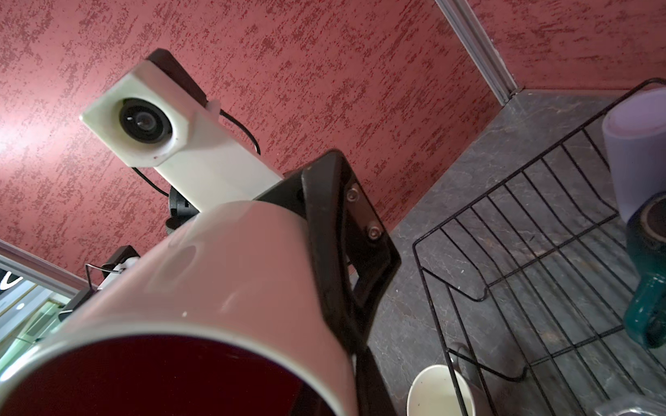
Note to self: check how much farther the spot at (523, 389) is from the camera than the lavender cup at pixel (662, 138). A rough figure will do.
Looks like 0.10 m.
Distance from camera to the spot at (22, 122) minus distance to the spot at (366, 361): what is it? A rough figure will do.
It's 0.46 m farther away.
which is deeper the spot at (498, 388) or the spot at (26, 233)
the spot at (26, 233)
